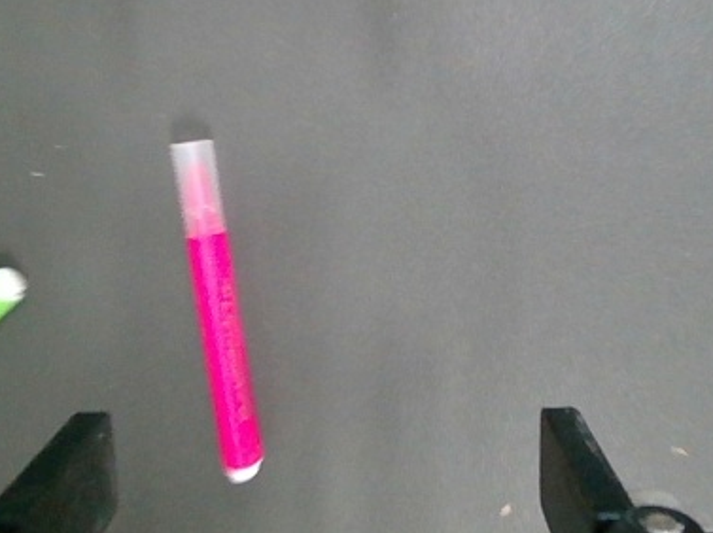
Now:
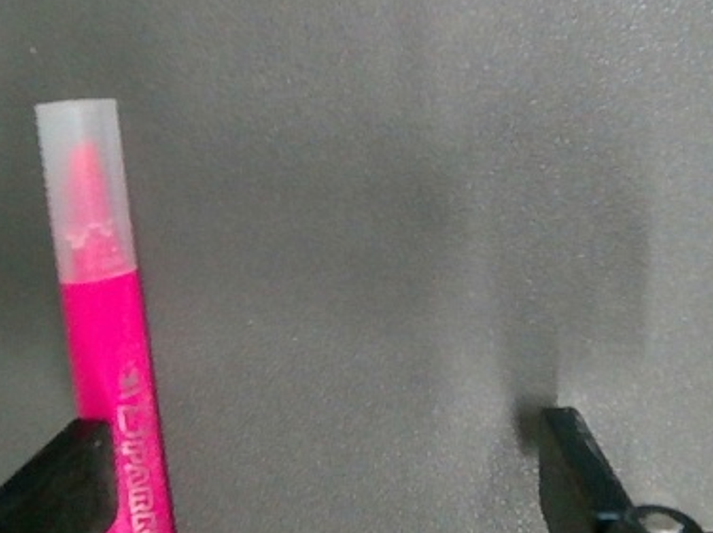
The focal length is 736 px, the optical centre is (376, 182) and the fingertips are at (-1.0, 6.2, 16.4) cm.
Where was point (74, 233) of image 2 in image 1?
[195, 211]
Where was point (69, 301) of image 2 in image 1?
[189, 252]
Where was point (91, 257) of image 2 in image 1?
[204, 223]
